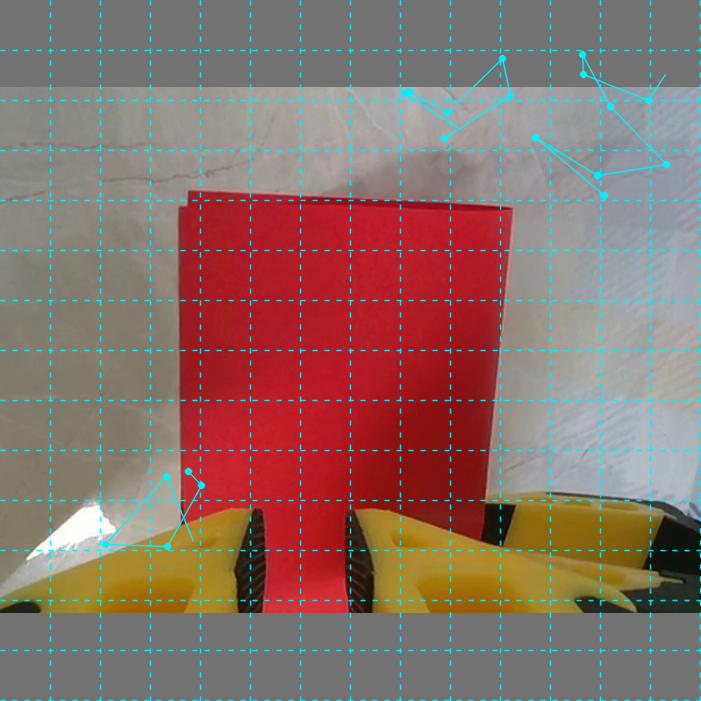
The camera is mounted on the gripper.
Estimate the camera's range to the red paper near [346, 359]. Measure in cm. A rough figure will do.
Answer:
~13 cm.
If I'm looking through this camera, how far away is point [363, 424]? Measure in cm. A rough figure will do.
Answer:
~13 cm.
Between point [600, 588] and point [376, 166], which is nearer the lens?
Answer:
Point [600, 588].
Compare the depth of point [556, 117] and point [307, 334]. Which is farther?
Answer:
Point [556, 117].
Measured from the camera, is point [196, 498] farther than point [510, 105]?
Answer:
No.
